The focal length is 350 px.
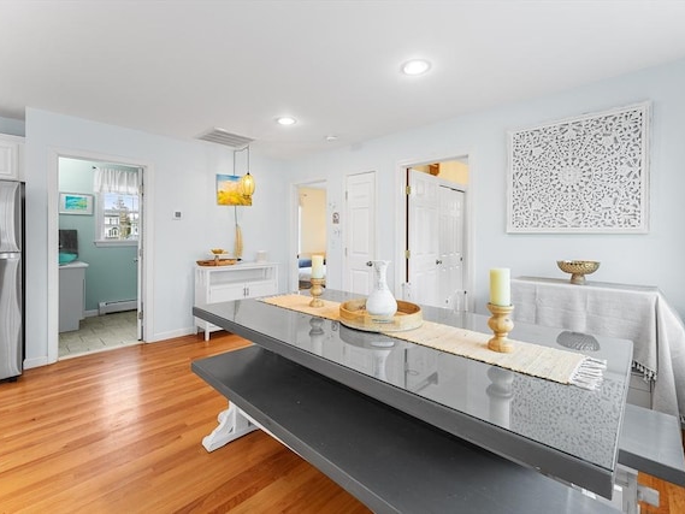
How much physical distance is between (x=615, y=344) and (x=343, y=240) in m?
3.31

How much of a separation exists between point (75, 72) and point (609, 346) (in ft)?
11.7

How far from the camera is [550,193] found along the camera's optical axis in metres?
2.69

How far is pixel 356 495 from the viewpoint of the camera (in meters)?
1.07

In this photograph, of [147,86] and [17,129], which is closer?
[147,86]

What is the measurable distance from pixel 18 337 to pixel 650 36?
5.06m

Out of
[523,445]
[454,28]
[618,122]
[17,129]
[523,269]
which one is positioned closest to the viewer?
[523,445]

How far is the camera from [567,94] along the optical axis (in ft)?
8.68

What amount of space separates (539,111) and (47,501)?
3.94 metres

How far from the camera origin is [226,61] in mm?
2319

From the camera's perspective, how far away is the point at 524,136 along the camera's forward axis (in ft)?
9.28

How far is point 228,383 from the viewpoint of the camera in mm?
1814

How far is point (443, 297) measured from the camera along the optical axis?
4.59 meters

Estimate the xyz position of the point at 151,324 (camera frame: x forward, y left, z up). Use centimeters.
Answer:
(404, 219, -77)

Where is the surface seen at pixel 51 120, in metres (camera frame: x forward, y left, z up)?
(3.32, 2.73, 1.28)

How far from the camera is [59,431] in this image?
2232 mm

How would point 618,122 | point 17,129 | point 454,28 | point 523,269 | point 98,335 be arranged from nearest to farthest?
point 454,28, point 618,122, point 523,269, point 17,129, point 98,335

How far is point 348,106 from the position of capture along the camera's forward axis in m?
3.05

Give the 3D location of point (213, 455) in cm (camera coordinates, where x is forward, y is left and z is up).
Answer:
(198, 73, -112)

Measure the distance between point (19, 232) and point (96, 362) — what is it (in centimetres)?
134

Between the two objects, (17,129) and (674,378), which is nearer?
(674,378)

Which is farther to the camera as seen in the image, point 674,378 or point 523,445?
point 674,378

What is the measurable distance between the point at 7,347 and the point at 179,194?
214 centimetres
